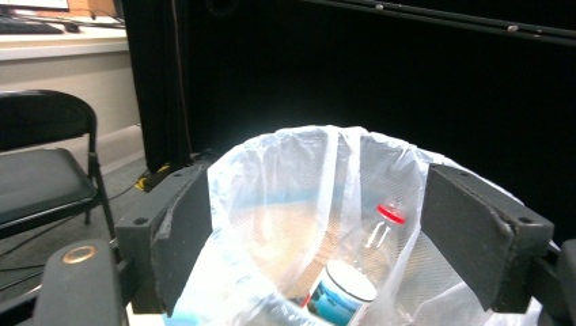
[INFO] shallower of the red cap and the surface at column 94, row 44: red cap
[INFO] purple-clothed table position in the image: no purple-clothed table visible
